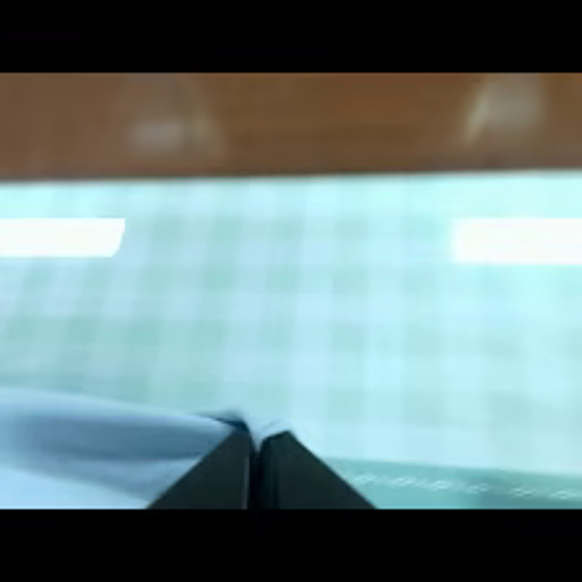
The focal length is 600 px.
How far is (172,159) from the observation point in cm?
83.6

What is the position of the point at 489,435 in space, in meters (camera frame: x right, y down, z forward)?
(0.232, 0.110, 0.585)

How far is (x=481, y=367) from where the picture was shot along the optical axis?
0.622 m

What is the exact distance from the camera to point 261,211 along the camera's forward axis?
2.529ft

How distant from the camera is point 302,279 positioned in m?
0.709

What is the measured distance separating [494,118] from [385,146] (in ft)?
0.439

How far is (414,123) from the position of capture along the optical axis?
75.6cm

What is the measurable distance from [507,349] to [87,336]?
474 millimetres

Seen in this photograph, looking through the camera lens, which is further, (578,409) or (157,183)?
(157,183)

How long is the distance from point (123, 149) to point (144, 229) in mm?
148

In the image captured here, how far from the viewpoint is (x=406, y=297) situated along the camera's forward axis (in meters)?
0.678

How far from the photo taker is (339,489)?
0.462 ft

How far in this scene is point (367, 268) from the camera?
2.311 ft

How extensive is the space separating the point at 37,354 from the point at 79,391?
3.05 inches

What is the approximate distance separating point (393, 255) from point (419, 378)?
0.525 feet

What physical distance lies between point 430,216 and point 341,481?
0.635 m

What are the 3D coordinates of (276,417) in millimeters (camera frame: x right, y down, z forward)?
(25, 99, 627)

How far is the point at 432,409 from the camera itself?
60.7 centimetres

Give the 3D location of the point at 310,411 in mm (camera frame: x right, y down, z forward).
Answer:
(61, 93, 625)
